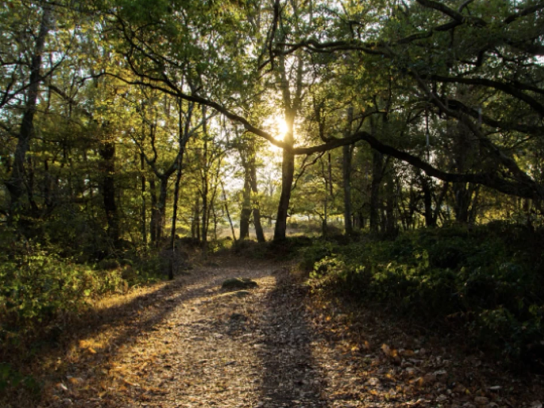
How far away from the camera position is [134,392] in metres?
5.02

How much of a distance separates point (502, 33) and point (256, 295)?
829 cm

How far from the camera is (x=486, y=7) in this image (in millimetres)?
9104

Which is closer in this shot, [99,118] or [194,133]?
[99,118]

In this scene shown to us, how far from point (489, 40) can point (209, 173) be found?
14.9 meters

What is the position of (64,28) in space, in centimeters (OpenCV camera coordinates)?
(-447, -380, 861)

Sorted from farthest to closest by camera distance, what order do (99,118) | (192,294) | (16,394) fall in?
1. (99,118)
2. (192,294)
3. (16,394)

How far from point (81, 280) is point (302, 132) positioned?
460 inches

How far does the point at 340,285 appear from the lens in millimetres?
8856

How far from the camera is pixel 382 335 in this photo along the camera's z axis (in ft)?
20.6

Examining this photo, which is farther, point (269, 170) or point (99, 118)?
point (269, 170)

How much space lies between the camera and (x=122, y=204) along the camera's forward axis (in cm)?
1764

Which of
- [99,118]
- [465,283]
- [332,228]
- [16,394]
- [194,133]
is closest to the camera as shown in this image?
[16,394]

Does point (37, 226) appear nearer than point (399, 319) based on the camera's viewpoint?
No

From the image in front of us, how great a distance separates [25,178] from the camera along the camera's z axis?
7513 millimetres

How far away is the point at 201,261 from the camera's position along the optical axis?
19.8 m

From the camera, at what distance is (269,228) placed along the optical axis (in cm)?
4882

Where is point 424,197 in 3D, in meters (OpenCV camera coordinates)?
(5.96, -0.24, 15.20)

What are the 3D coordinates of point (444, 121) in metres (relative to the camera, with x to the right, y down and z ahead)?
(6.23, -2.97, 14.01)

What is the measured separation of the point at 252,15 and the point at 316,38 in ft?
6.53

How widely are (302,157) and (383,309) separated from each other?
1782cm

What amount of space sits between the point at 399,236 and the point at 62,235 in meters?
8.92

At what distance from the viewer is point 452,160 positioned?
12.0 m
